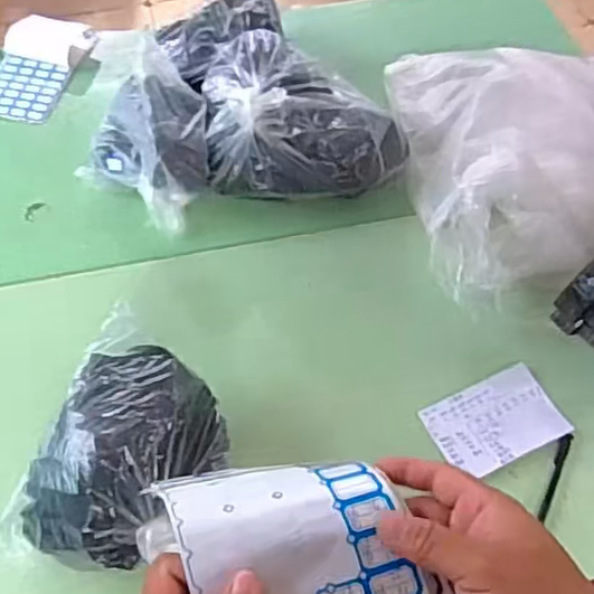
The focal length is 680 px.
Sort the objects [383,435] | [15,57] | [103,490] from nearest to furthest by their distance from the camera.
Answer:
[103,490] → [383,435] → [15,57]

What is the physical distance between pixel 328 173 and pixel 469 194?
18.9 centimetres

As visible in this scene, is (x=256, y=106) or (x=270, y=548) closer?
(x=270, y=548)

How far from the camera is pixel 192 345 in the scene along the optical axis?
2.855 ft

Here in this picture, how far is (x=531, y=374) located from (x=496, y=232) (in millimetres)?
198

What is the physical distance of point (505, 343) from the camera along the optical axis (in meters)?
0.86

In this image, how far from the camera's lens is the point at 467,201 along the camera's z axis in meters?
0.92

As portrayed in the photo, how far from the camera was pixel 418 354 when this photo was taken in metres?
0.86

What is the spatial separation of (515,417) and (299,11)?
0.87 m

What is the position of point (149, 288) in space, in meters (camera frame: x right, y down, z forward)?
(-0.199, -0.011, 0.915)

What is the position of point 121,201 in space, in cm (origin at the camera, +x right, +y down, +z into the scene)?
(-25.8, -13.8, 100.3)

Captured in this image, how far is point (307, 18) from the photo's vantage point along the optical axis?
51.16 inches

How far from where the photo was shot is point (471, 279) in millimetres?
867

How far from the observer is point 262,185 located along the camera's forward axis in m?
0.94

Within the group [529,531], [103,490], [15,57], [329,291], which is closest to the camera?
[529,531]

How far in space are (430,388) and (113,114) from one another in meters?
0.57

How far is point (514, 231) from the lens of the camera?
0.92m

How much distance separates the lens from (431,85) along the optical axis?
107.9 centimetres

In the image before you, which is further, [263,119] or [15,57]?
[15,57]

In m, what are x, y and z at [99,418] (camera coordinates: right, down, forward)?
(-0.194, 0.120, 0.658)

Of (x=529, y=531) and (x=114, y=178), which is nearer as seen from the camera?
(x=529, y=531)

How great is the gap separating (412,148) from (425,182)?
7.5cm

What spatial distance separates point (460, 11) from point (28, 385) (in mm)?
1018
